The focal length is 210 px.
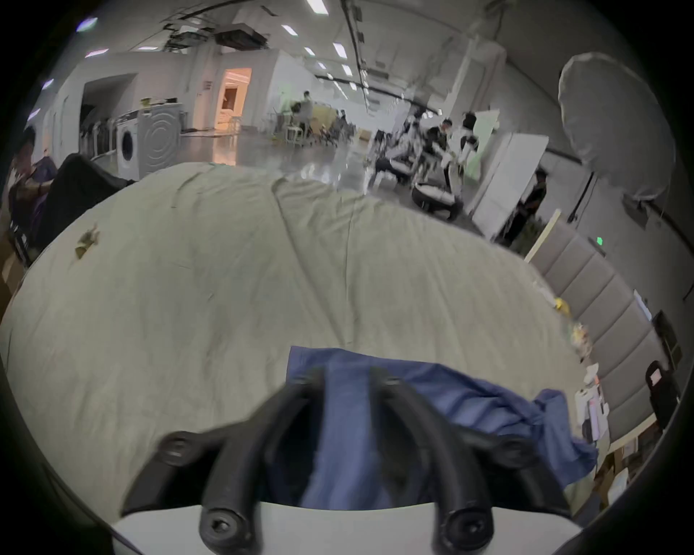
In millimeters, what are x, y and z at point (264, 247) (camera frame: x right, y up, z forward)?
(-157, 59, 369)

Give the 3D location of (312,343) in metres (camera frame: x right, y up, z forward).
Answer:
(-0.044, -0.084, 0.253)

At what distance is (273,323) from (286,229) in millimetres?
246

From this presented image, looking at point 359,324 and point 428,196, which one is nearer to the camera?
point 359,324

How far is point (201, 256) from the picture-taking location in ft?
1.00

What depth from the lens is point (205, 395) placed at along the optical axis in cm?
16.3

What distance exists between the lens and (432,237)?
0.65 meters

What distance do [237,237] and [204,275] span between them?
11.9cm

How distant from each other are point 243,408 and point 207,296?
0.17 meters

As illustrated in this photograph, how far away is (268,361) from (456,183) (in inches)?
118.39

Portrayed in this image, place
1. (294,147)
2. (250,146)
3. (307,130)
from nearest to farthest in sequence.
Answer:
(250,146), (294,147), (307,130)

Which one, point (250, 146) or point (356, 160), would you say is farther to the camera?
point (356, 160)

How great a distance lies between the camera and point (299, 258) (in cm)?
37.4

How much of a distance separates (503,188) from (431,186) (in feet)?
3.71

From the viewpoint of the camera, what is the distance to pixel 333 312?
0.995 ft

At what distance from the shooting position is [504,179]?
218.9 cm

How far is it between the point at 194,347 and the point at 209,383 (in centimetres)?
5.1

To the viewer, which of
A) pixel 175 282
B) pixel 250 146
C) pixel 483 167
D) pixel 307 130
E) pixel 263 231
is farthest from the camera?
pixel 307 130

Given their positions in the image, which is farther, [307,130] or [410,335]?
[307,130]

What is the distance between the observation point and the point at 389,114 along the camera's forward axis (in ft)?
16.21

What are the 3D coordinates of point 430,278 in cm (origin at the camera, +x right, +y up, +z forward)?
(19.3, 0.0, 45.2)

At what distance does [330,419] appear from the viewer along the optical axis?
6.84 inches

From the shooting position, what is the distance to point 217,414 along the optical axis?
0.15 metres
